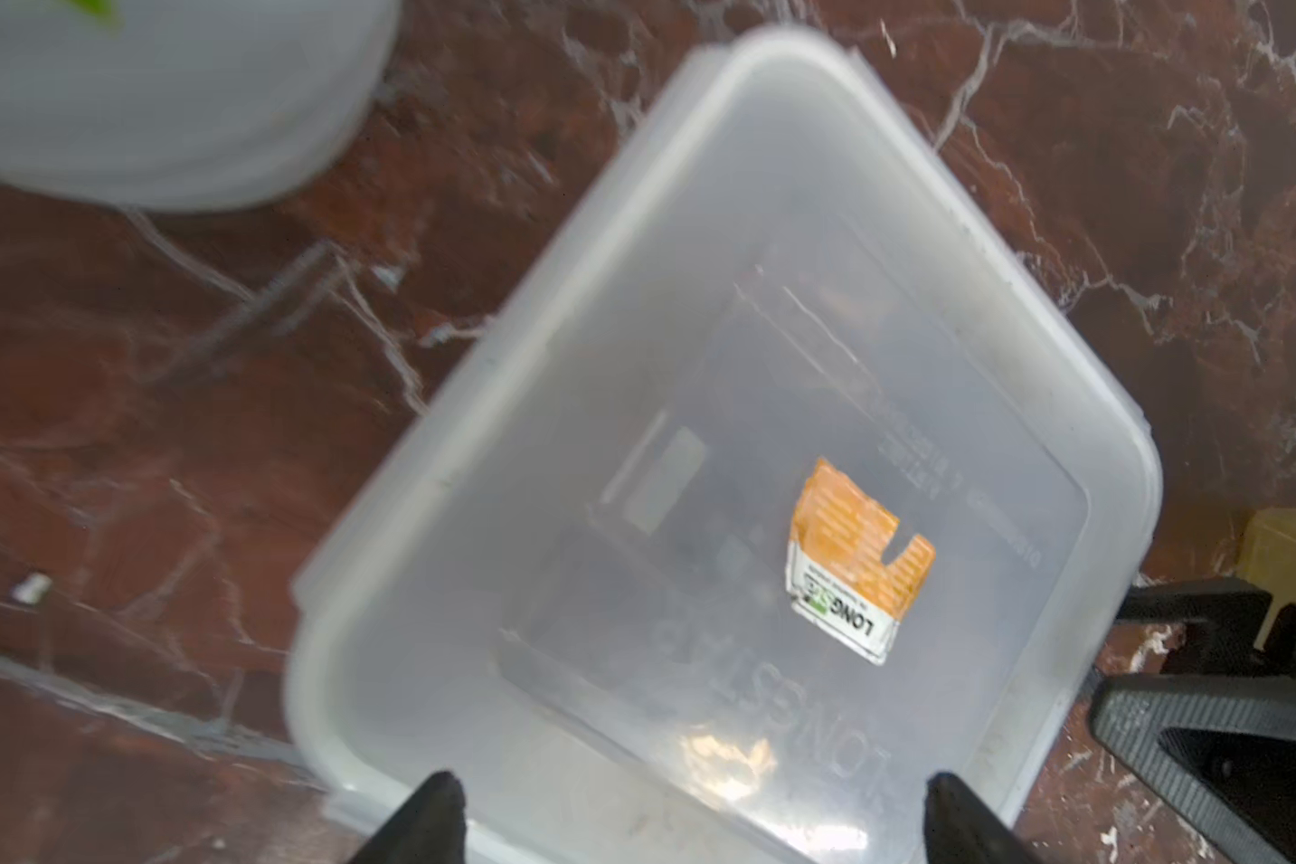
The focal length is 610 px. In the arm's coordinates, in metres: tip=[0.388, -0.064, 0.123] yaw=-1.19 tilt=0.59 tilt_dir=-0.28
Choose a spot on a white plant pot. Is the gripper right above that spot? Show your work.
White plant pot: pixel (194, 107)
Going straight down, the gripper lands at: (571, 626)
Error right in the image ≈ -0.071 m
Error up in the image ≈ 0.100 m
Image right, in the arm's axes = (cos(yaw), sin(yaw)) = (cos(-1.19), sin(-1.19)) = (0.372, -0.928)
Image up, in the arm's axes = (-sin(yaw), cos(yaw)) = (0.928, 0.372)
Move = error right * image right + error up * image up = -0.071 * (0.372, -0.928) + 0.100 * (0.928, 0.372) = (0.066, 0.103) m
Target = tip + move = (0.388, -0.064) + (0.066, 0.103) = (0.454, 0.039) m
Distance to move = sqrt(0.066^2 + 0.103^2) = 0.122 m
Lined up (within 0.02 m)? 0.122 >= 0.02, so no
